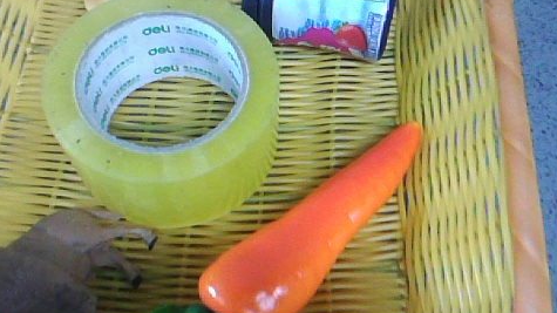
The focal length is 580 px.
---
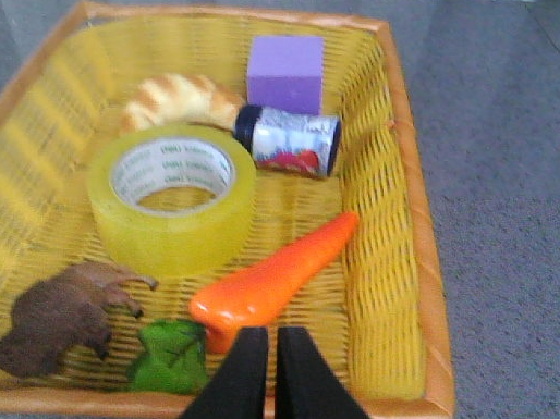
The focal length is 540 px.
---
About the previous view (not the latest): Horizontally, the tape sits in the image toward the left.
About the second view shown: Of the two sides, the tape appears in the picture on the left.
